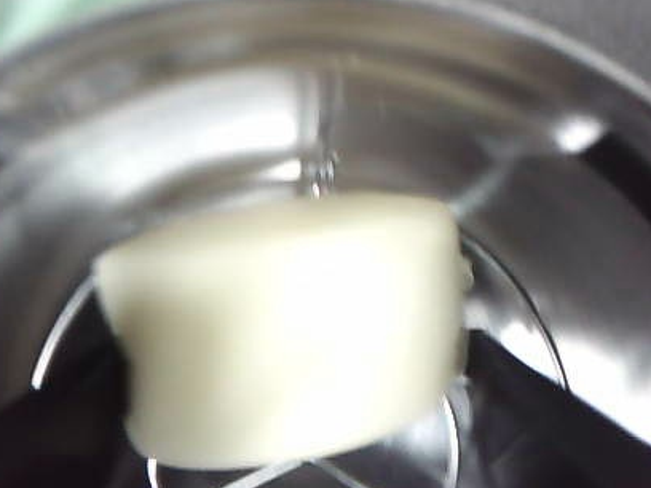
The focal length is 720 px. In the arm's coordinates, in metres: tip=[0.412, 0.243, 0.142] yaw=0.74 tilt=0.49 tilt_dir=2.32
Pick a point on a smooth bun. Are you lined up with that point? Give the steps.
Smooth bun: pixel (286, 330)
Where the gripper would land: (302, 356)
Offset right in the image ≈ -0.003 m
Offset up in the image ≈ 0.007 m
Image right, in the arm's axes = (cos(yaw), sin(yaw)) = (cos(0.74), sin(0.74)) = (0.738, 0.674)
Image up, in the arm's axes = (-sin(yaw), cos(yaw)) = (-0.674, 0.738)
Move = offset right · image right + offset up · image up = -0.003 · (0.738, 0.674) + 0.007 · (-0.674, 0.738) = (-0.007, 0.003) m
New position = tip + move = (0.412, 0.243) + (-0.007, 0.003) = (0.405, 0.246) m
Length of the move = √((-0.007)² + 0.003²) = 0.008 m
Lined up (within 0.02 m)? 0.008 < 0.02, so yes
